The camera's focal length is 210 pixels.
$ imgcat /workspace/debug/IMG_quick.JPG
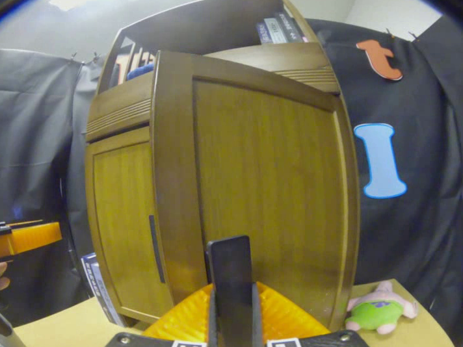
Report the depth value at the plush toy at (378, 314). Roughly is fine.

12 inches

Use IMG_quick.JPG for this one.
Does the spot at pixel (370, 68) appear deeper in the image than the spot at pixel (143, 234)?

yes

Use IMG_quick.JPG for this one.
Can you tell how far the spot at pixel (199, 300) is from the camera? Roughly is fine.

4 inches

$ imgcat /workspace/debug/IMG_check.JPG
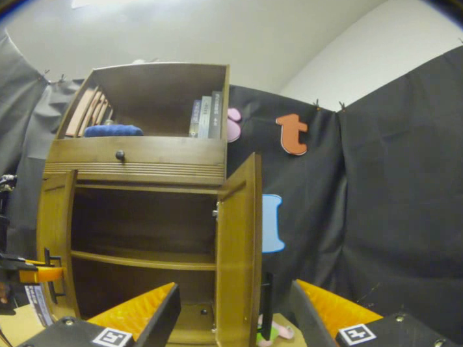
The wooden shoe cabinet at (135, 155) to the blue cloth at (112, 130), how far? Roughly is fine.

6 inches

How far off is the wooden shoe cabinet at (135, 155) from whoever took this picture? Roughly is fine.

21 inches

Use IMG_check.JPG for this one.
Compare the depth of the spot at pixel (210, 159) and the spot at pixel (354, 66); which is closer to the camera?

the spot at pixel (210, 159)

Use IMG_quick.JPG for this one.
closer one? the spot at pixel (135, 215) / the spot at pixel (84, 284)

the spot at pixel (135, 215)

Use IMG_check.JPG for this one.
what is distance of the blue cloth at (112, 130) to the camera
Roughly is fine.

23 inches

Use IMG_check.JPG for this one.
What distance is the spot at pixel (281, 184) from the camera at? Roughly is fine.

41 inches

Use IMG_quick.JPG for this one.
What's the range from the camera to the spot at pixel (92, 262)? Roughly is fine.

17 inches

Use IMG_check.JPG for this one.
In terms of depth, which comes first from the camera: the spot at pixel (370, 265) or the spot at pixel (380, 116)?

the spot at pixel (370, 265)

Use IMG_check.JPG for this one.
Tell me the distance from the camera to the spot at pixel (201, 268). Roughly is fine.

20 inches

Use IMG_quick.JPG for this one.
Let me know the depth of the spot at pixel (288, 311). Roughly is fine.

3 inches

